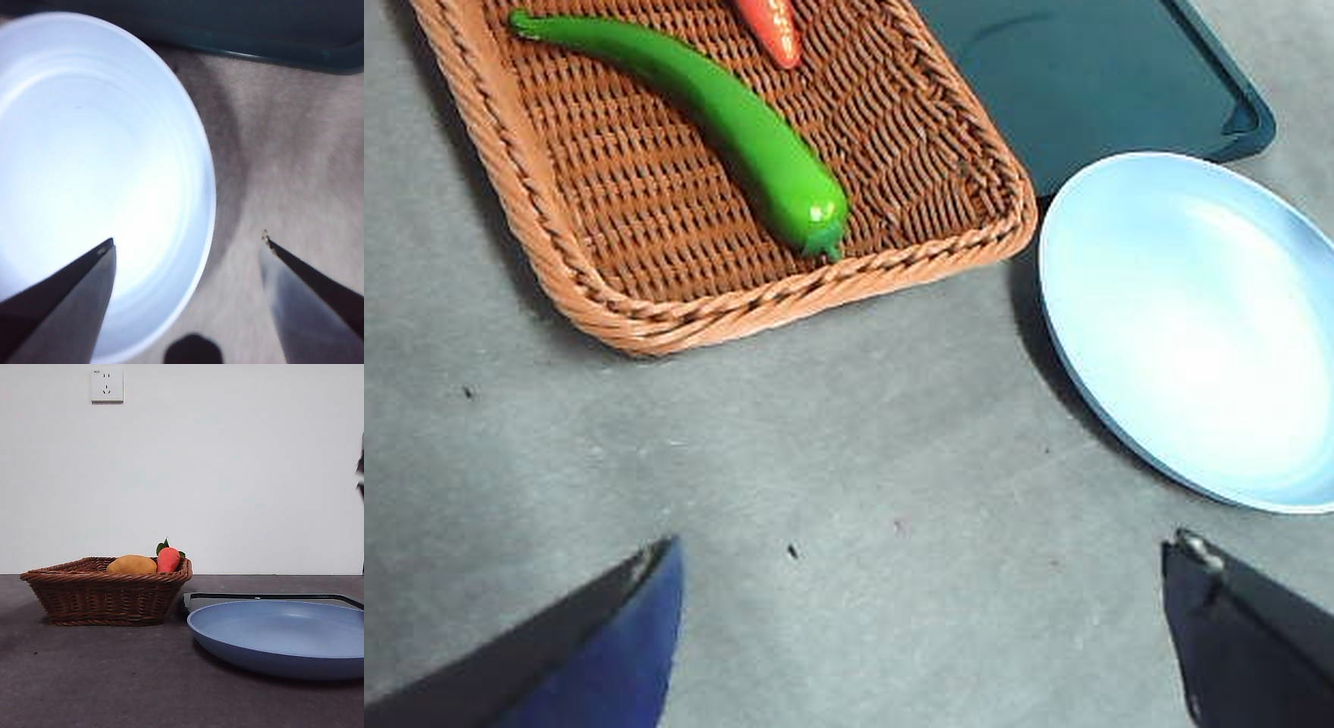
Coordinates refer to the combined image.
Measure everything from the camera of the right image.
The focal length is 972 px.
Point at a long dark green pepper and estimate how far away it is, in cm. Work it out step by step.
Position in the image: (708, 110)
Edge pixels: (574, 15), (845, 226)
Size in pixels = sqrt((845 - 574)**2 + (226 - 15)**2) = 343 px
True size ~ 14.0 cm
Distance from the camera = focal length * true size / size in pixels = 972 * 14.0 / 343 = 39.7 cm
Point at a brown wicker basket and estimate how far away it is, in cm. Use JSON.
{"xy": [635, 312], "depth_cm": 30.1}
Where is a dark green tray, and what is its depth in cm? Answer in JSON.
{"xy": [1083, 57], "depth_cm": 55.0}
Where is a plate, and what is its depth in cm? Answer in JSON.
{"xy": [1223, 336], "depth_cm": 47.8}
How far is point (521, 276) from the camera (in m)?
0.359
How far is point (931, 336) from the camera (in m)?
0.415
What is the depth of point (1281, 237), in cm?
51.8
